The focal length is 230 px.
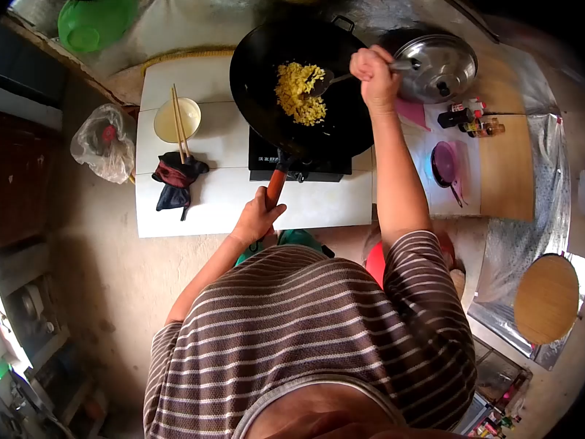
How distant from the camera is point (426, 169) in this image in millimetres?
786

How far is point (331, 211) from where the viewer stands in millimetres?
749

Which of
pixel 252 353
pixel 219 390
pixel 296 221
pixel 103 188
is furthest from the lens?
pixel 103 188

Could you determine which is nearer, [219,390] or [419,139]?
[219,390]

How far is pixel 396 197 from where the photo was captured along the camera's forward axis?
332mm

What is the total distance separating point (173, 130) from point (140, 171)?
18.1 centimetres

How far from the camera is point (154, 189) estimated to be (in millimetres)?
583

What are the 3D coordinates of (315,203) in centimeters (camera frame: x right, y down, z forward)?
(7.6, -5.3, 73.7)

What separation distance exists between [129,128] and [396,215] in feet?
2.812

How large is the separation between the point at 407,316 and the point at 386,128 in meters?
0.267

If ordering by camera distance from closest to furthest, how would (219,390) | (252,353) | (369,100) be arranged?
(219,390), (252,353), (369,100)

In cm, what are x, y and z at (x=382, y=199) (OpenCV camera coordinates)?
(15.0, -3.4, 35.4)

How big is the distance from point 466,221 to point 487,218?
0.581ft

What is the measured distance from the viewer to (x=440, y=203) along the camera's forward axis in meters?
0.822

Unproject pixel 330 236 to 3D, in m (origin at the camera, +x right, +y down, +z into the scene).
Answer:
(0.271, 0.119, 1.604)

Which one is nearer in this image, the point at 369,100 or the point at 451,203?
the point at 369,100

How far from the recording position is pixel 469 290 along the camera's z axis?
1084 millimetres

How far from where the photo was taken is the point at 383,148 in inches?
12.91

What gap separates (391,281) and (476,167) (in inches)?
45.34

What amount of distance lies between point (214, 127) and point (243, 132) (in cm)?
9.5

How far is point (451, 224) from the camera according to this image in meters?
1.291

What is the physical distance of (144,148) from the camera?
55.9cm

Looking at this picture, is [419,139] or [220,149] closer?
[220,149]
